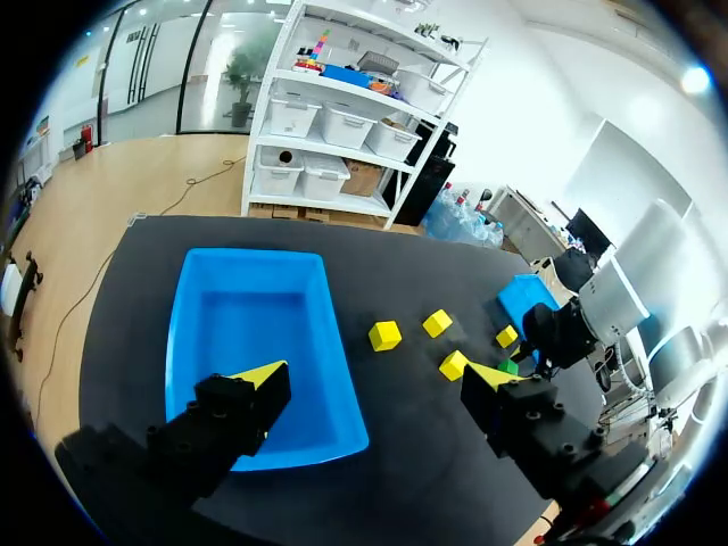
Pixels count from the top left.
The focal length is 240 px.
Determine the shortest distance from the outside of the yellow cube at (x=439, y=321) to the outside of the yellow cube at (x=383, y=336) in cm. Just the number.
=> 7
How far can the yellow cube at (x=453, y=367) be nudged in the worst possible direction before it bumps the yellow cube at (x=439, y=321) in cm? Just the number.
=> 4
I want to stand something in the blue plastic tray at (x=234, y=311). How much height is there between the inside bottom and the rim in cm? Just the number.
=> 7
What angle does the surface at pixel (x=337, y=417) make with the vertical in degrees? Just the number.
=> 6
